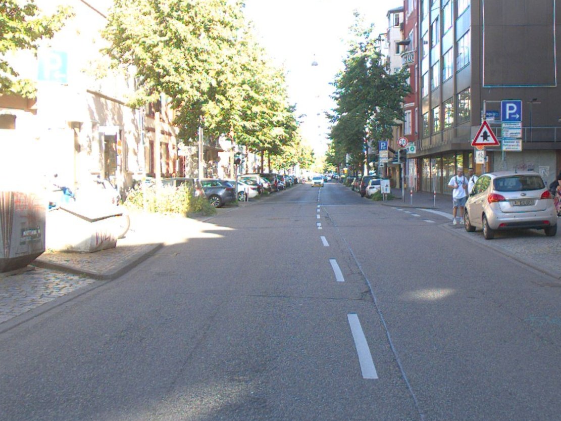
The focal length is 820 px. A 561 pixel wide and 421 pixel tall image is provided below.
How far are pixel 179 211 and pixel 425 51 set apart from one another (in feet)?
157

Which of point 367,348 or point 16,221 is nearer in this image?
point 367,348

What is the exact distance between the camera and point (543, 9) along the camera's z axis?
146ft

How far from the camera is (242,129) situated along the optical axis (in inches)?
2419

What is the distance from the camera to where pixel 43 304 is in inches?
397

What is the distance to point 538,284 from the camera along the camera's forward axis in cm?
1191

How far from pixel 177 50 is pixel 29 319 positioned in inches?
980

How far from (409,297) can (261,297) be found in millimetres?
1914

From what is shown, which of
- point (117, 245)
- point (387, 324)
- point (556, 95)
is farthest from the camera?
point (556, 95)

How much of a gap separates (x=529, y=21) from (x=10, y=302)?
4014 centimetres

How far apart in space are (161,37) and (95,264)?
73.0ft

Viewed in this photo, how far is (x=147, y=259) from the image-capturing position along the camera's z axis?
15.7 metres

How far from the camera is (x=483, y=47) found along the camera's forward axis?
147 feet

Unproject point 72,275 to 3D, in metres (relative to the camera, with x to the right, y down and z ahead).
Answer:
(-3.18, 0.95, 12.77)

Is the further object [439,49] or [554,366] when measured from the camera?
[439,49]

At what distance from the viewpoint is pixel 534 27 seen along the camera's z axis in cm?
4449

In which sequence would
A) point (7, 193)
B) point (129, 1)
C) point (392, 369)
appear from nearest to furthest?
point (392, 369)
point (7, 193)
point (129, 1)

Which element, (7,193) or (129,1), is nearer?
(7,193)

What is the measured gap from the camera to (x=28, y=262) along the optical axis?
1345 centimetres

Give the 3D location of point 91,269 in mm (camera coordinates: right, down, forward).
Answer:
(-2958, 874, 13021)

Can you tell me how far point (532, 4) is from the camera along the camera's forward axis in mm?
44468

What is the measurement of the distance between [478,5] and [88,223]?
3433 centimetres

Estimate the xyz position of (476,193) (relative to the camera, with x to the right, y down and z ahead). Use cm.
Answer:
(543, -44, 2228)
